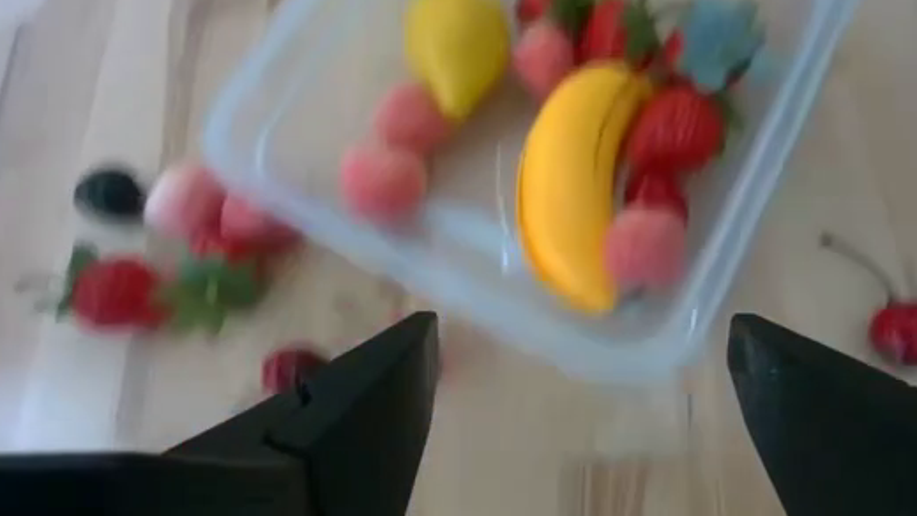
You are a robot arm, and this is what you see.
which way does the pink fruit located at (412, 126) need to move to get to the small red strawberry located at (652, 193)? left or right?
right
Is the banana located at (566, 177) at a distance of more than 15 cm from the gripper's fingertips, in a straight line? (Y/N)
N
